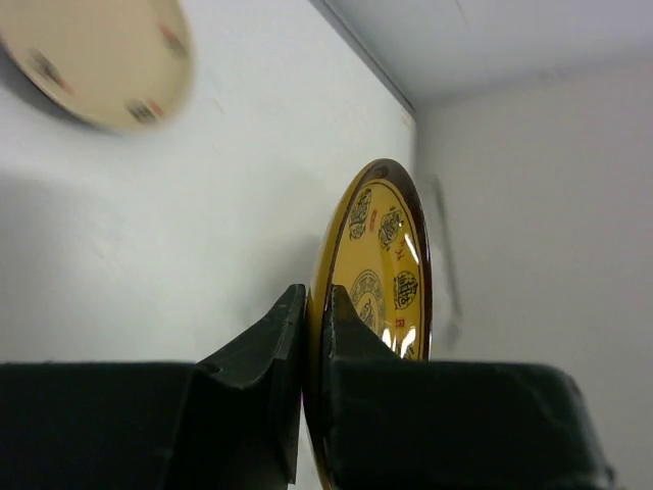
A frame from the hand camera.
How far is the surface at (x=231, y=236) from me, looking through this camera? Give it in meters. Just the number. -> 0.410
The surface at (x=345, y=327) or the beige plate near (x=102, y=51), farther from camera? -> beige plate near (x=102, y=51)
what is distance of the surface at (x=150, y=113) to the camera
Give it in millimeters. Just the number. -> 310
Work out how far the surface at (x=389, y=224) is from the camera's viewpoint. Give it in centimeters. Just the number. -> 20.2
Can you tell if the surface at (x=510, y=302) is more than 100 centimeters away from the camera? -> nope
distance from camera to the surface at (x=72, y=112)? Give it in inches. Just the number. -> 10.3
